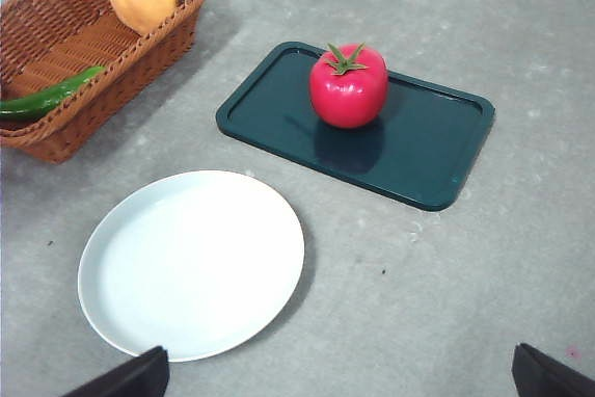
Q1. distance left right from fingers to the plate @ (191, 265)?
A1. Left 12.8 cm.

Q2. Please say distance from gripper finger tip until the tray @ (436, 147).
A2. 38.7 cm.

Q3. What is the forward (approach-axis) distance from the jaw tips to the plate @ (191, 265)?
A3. 26.6 cm.

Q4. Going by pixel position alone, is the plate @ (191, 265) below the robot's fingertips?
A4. No.

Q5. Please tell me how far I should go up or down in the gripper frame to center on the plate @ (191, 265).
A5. Down 8.7 cm.

